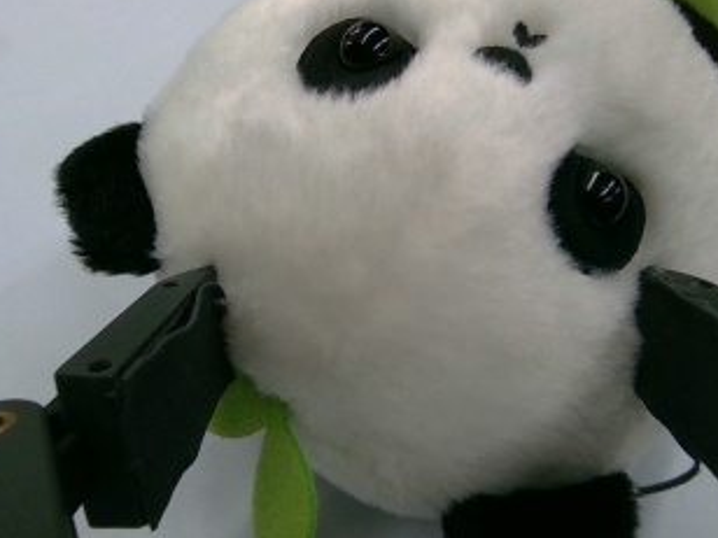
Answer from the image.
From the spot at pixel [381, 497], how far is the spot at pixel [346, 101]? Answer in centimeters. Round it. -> 7
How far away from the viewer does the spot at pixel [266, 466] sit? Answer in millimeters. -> 99
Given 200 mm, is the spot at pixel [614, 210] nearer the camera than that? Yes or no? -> yes
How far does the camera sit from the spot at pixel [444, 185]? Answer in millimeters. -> 87
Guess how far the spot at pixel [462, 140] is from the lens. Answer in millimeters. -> 87
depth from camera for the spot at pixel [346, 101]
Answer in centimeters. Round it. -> 9
